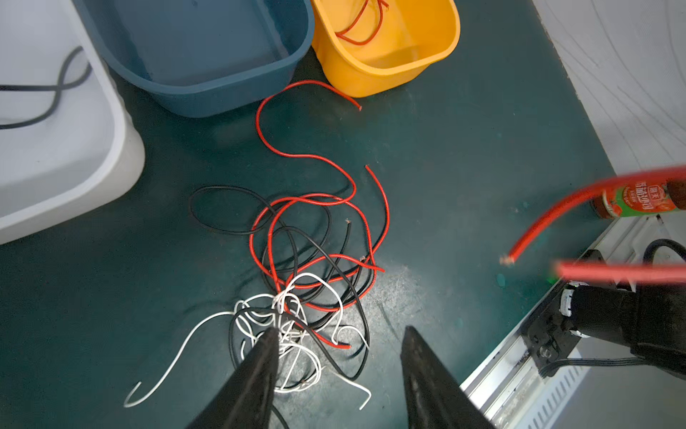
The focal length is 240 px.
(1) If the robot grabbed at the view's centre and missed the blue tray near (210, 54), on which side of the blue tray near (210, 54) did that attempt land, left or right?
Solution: right
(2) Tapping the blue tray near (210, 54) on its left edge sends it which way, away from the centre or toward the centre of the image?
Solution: toward the centre
